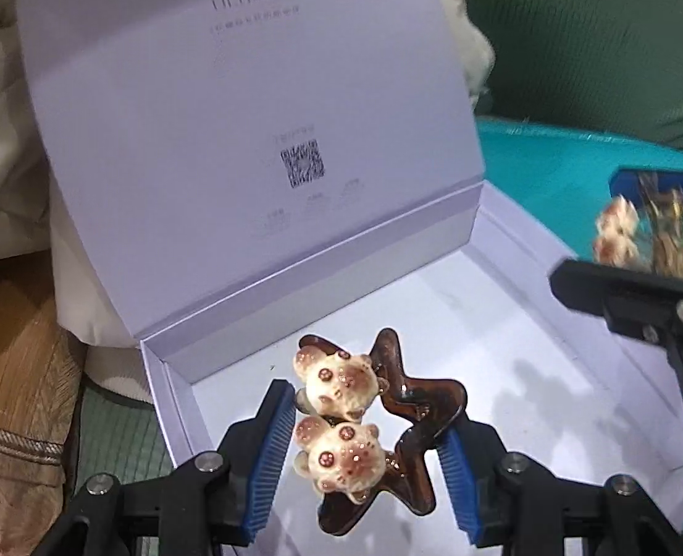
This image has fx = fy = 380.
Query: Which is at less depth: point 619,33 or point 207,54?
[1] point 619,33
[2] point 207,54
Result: 2
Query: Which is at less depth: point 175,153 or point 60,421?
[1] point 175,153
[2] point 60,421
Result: 1
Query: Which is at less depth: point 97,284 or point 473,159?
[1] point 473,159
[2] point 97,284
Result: 2
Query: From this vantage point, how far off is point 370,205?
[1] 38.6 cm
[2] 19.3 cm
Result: 2
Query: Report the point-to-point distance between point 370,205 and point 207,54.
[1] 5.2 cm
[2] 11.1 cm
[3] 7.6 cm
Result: 2
